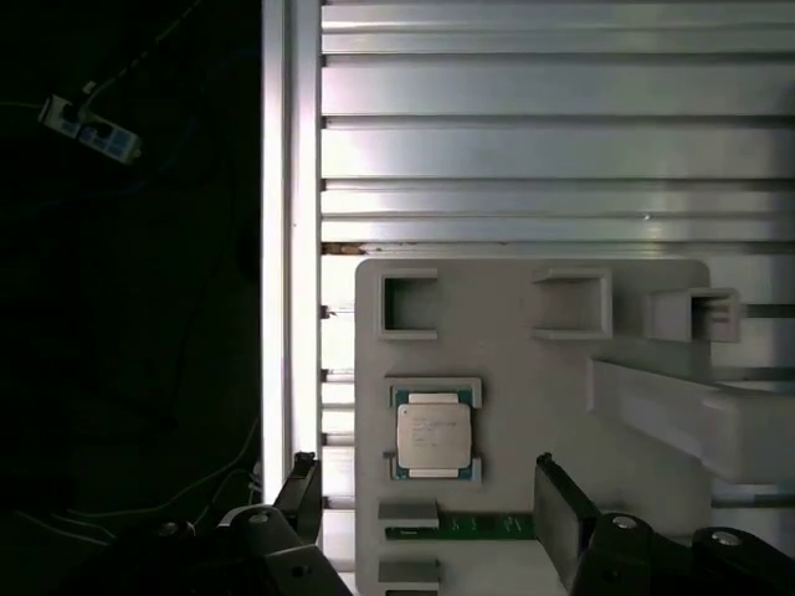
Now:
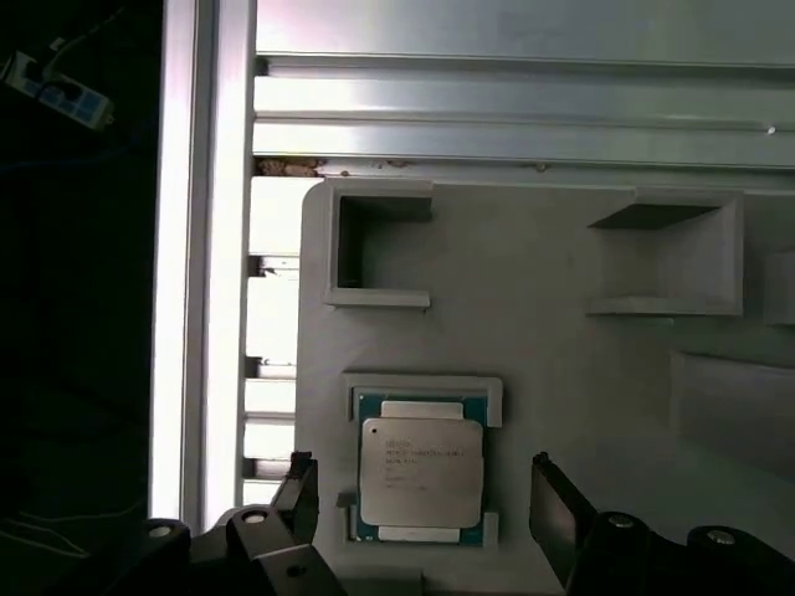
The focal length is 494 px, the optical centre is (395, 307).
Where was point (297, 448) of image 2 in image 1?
[356, 425]
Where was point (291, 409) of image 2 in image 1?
[351, 401]
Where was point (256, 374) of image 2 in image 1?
[326, 380]
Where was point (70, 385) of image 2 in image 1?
[110, 393]
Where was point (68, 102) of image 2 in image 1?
[101, 139]
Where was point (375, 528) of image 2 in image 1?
[407, 470]
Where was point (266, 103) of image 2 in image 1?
[328, 208]
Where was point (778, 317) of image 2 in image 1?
[649, 334]
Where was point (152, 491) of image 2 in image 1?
[263, 458]
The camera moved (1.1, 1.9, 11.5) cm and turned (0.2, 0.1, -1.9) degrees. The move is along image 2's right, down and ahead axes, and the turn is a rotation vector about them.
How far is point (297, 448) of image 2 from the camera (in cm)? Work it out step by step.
Match in image 1: (356, 425)
Lens distortion: small
With the camera's turn undone = (356, 425) rotated by (-0.2, -0.1, 1.9) degrees = (351, 425)
Disparity in x = 351 - 297 = 54 px
Pixels from centre = 351 - 395 = -44 px
Depth = (focal length · move right - pixels from centre · move ahead) / disparity = (494 · 1.1 - (-44) · 11.5) / 54 = (543.4 - (-506)) / 54 = 1049.4 / 54 = 19.4 cm
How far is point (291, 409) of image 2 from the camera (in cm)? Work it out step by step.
Match in image 1: (351, 401)
Lens distortion: small
With the camera's turn undone = (351, 401) rotated by (-0.2, -0.1, 1.9) degrees = (347, 401)
Disparity in x = 347 - 291 = 56 px
Pixels from centre = 347 - 395 = -48 px
Depth = (focal length · move right - pixels from centre · move ahead) / disparity = (494 · 1.1 - (-48) · 11.5) / 56 = (543.4 - (-552)) / 56 = 1095.4 / 56 = 19.6 cm
